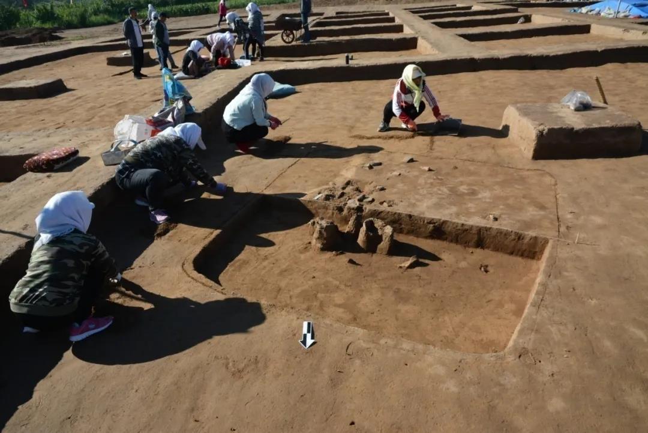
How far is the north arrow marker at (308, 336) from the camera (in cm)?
261.9
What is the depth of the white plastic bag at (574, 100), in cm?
514.5
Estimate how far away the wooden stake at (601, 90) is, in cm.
593.8
